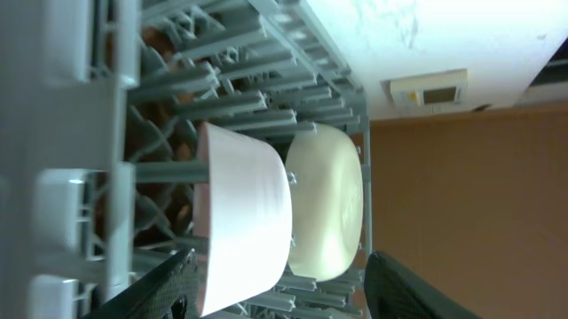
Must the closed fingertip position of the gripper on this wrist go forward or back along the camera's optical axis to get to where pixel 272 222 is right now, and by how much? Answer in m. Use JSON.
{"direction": "forward", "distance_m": 0.084}

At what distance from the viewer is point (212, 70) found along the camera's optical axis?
0.517 feet

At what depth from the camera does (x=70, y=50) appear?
120mm

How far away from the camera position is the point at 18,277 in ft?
0.380

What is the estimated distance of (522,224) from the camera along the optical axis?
1.971 feet

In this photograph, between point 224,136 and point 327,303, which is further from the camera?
point 327,303

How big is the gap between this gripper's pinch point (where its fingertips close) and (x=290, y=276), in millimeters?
219

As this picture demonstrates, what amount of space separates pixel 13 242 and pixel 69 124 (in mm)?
57

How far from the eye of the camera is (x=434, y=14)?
1.123ft

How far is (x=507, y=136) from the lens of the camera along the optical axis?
0.632 metres

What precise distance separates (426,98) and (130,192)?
0.575 meters

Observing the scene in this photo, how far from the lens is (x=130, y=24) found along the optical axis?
10.7 centimetres

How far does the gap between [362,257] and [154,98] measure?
460 millimetres

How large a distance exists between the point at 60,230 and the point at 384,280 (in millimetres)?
122

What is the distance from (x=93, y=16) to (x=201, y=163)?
4.80 inches

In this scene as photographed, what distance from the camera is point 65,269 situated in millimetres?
109

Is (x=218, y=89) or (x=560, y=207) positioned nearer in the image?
(x=218, y=89)

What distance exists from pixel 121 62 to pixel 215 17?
0.196 metres

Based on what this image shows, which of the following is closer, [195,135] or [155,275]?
[155,275]

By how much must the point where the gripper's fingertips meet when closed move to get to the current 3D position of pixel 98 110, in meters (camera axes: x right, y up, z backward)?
(-0.067, 0.053, -0.010)

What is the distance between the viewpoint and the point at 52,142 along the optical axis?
0.115 metres

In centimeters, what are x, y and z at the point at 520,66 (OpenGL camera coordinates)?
(38.6, 14.9, -46.0)

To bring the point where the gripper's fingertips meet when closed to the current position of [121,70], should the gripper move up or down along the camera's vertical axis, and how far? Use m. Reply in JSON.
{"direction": "up", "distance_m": 0.067}

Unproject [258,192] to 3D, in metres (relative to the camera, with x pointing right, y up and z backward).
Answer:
(-0.014, -0.021, -0.177)

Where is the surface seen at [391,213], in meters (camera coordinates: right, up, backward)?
(0.273, -0.134, -0.709)

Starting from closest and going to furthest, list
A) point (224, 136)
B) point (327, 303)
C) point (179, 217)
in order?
point (224, 136)
point (179, 217)
point (327, 303)

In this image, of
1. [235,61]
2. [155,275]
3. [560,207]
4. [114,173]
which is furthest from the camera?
[560,207]
